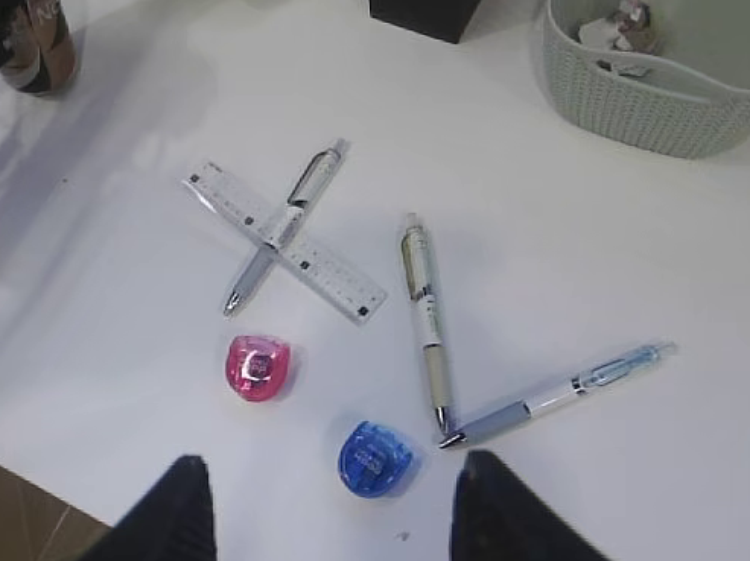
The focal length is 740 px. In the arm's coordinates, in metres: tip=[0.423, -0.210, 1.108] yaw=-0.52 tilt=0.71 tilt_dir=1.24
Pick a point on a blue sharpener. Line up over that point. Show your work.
Blue sharpener: at (378, 458)
Going straight down, the gripper lands at: (406, 510)
Gap right in the image ≈ -0.014 m
Gap up in the image ≈ 0.029 m
Image right, in the arm's axes = (cos(yaw), sin(yaw)) = (cos(-0.52), sin(-0.52)) = (0.868, -0.497)
Image up, in the arm's axes = (-sin(yaw), cos(yaw)) = (0.497, 0.868)
Move = gap right × image right + gap up × image up = -0.014 × (0.868, -0.497) + 0.029 × (0.497, 0.868) = (0.002, 0.032) m
New position = tip + move = (0.423, -0.210) + (0.002, 0.032) = (0.425, -0.178) m
Distance to move = √(0.002² + 0.032²) = 0.032 m
Lined up already (within 0.02 m)? 0.032 ≥ 0.02, so no
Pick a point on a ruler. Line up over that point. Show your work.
Ruler: at (333, 275)
Going straight down, the gripper lands at: (406, 510)
Gap right in the image ≈ -0.043 m
Gap up in the image ≈ 0.151 m
Image right, in the arm's axes = (cos(yaw), sin(yaw)) = (cos(-0.52), sin(-0.52)) = (0.868, -0.497)
Image up, in the arm's axes = (-sin(yaw), cos(yaw)) = (0.497, 0.868)
Move = gap right × image right + gap up × image up = -0.043 × (0.868, -0.497) + 0.151 × (0.497, 0.868) = (0.038, 0.152) m
New position = tip + move = (0.423, -0.210) + (0.038, 0.152) = (0.461, -0.058) m
Distance to move = √(0.038² + 0.152²) = 0.157 m
Lined up already (within 0.02 m)? 0.157 ≥ 0.02, so no
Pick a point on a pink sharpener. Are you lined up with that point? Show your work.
Pink sharpener: at (259, 367)
Going straight down, the gripper lands at: (406, 510)
Gap right in the image ≈ -0.087 m
Gap up in the image ≈ 0.086 m
Image right, in the arm's axes = (cos(yaw), sin(yaw)) = (cos(-0.52), sin(-0.52)) = (0.868, -0.497)
Image up, in the arm's axes = (-sin(yaw), cos(yaw)) = (0.497, 0.868)
Move = gap right × image right + gap up × image up = -0.087 × (0.868, -0.497) + 0.086 × (0.497, 0.868) = (-0.033, 0.118) m
New position = tip + move = (0.423, -0.210) + (-0.033, 0.118) = (0.390, -0.092) m
Distance to move = √((-0.033)² + 0.118²) = 0.123 m
Lined up (within 0.02 m)? 0.123 ≥ 0.02, so no
